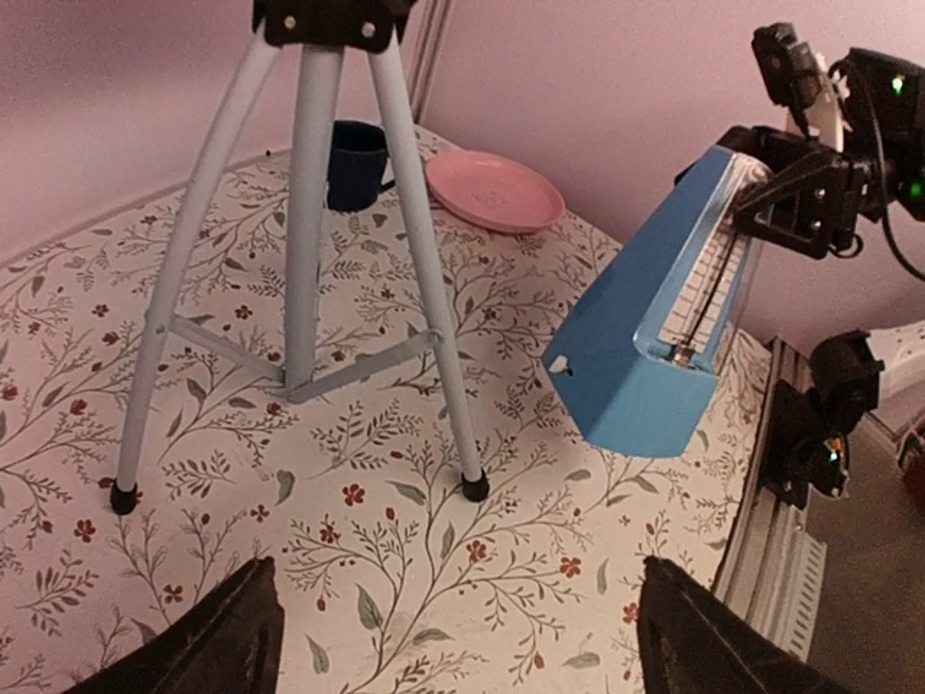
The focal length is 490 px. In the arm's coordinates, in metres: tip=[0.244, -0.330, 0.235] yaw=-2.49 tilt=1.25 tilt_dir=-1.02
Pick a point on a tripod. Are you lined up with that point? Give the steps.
Tripod: at (323, 28)
Where the gripper would land if it went straight down: (358, 681)
Offset right in the image ≈ -0.071 m
Offset up in the image ≈ 0.170 m
Image right, in the arm's axes = (cos(yaw), sin(yaw)) = (cos(-2.49), sin(-2.49)) = (-0.795, -0.606)
Image up, in the arm's axes = (-sin(yaw), cos(yaw)) = (0.606, -0.795)
Move = offset right × image right + offset up × image up = -0.071 × (-0.795, -0.606) + 0.170 × (0.606, -0.795) = (0.159, -0.092) m
Goal = tip + move = (0.244, -0.330) + (0.159, -0.092) = (0.403, -0.422) m
Distance to move = √(0.159² + (-0.092)²) = 0.184 m
Lined up (within 0.02 m)? 0.184 ≥ 0.02, so no
